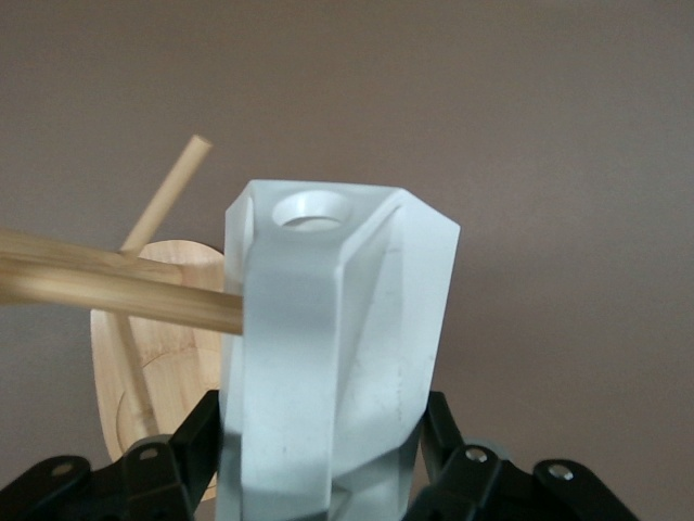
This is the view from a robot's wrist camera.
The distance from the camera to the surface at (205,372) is 35.4 cm.
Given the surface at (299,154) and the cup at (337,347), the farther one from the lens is the surface at (299,154).
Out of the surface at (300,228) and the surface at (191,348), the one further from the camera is the surface at (191,348).
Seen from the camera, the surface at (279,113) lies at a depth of 38.5 cm.
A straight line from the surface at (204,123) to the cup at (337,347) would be 32.7 cm long.
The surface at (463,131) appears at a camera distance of 42.1 cm.
